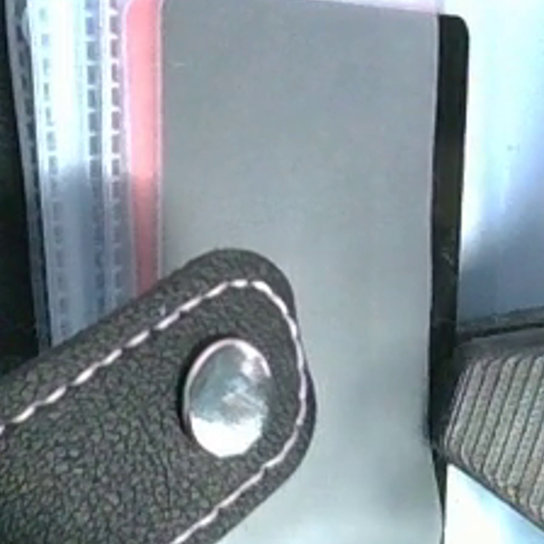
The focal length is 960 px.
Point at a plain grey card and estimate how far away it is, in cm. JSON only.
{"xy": [299, 100], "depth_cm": 10.0}
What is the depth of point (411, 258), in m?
0.120
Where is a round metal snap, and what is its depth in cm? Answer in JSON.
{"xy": [229, 384], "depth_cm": 7.9}
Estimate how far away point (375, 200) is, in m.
0.112
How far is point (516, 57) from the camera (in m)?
0.134
